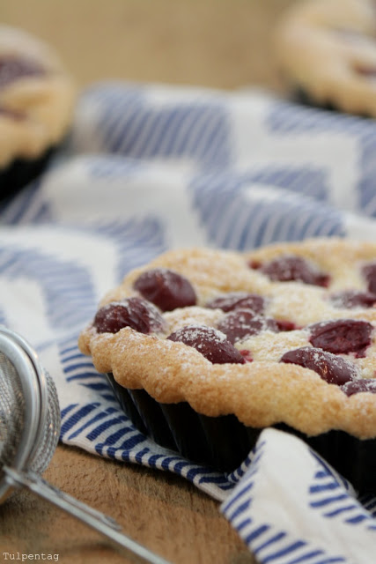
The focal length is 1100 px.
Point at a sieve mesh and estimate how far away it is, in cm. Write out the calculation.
Pixel: (48, 429)
Edge pixels: (40, 472), (48, 374)
Size in the image = sqrt((48 - 40)**2 + (472 - 374)**2) = 98 px
Real size ~ 2.8 cm
Depth = focal length * real size / size in the image = 1100 * 2.8 / 98 = 31.4 cm
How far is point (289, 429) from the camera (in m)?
0.298
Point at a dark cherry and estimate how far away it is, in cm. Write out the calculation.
Pixel: (209, 344)
Edge pixels: (177, 330), (245, 360)
Size in the image = sqrt((245 - 177)**2 + (360 - 330)**2) = 74 px
Real size ~ 2.2 cm
Depth = focal length * real size / size in the image = 1100 * 2.2 / 74 = 32.7 cm
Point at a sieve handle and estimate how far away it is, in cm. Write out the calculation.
Pixel: (80, 512)
Edge pixels: (3, 466), (168, 563)
Size in the image = sqrt((168 - 3)**2 + (563 - 466)**2) = 191 px
Real size ~ 5.0 cm
Depth = focal length * real size / size in the image = 1100 * 5.0 / 191 = 28.8 cm
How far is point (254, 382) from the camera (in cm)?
30.1
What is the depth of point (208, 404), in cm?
30.2
